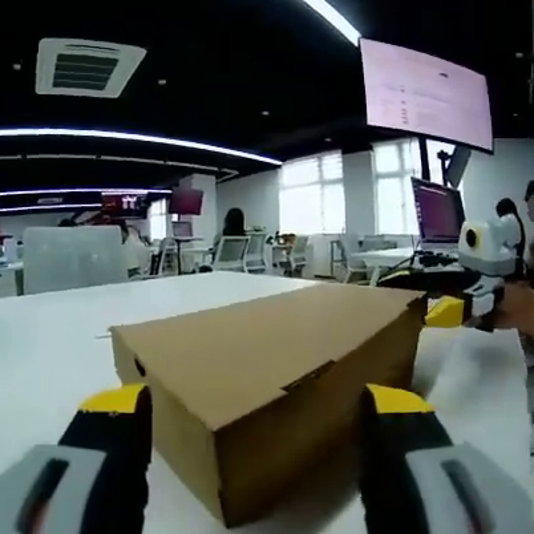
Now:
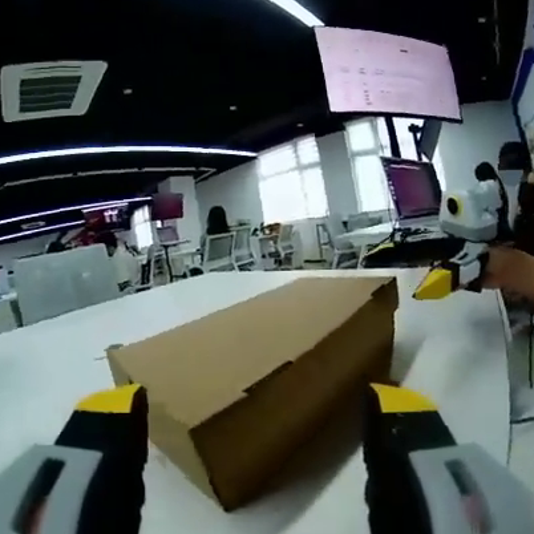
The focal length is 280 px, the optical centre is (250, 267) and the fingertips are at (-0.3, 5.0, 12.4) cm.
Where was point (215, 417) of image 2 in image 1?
[235, 423]
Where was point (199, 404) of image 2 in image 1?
[218, 404]
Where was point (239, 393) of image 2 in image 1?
[274, 392]
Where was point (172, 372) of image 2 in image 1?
[182, 363]
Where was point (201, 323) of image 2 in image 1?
[217, 313]
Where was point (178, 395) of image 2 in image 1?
[191, 389]
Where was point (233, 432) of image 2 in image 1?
[249, 437]
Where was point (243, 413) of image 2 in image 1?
[262, 419]
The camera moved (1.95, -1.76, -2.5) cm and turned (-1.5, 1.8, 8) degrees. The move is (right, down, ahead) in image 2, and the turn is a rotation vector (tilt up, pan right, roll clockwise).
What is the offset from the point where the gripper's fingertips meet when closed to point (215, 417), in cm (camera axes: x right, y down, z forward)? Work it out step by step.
In image 1: (235, 423)
Lens distortion: too large to triangulate
Estimated depth ≈ 13.1 cm
Right of the camera ≈ -1.8 cm
Down from the camera ≈ 7.8 cm
Offset = (right, down, depth) − fingertips = (-1.8, 7.8, 13.1) − (-0.3, 5.0, 12.4) = (-1.5, 2.8, 0.7) cm
Between the fingers? no
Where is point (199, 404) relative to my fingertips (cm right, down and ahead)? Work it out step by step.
In image 1: (218, 404)
Lens distortion: too large to triangulate
Estimated depth ≈ 14.1 cm
Right of the camera ≈ -2.8 cm
Down from the camera ≈ 7.6 cm
Offset = (right, down, depth) − fingertips = (-2.8, 7.6, 14.1) − (-0.3, 5.0, 12.4) = (-2.5, 2.6, 1.7) cm
Between the fingers? no
